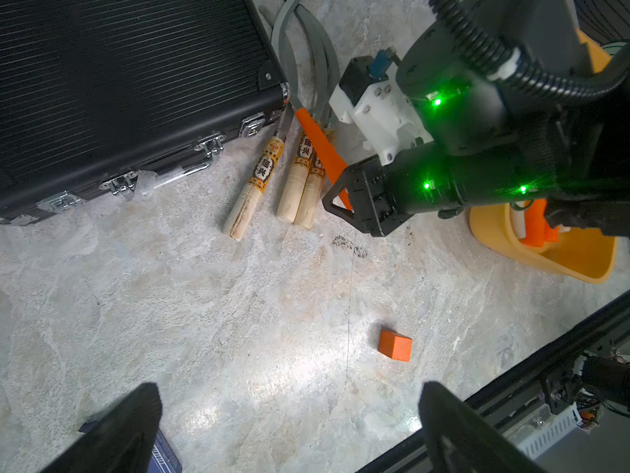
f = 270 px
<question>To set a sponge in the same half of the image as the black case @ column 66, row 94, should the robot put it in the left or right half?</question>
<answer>Left.</answer>
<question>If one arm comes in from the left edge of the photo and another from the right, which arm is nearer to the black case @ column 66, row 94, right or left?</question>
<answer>Left.</answer>
